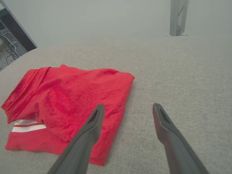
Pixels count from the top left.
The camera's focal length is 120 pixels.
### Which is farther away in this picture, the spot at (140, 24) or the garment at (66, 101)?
The spot at (140, 24)

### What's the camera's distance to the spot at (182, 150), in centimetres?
6.2 centimetres

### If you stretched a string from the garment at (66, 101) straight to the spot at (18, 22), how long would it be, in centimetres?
100.7 centimetres

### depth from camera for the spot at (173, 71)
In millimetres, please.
224 millimetres

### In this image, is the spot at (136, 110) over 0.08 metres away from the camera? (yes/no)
Yes

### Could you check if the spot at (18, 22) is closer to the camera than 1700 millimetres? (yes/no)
Yes

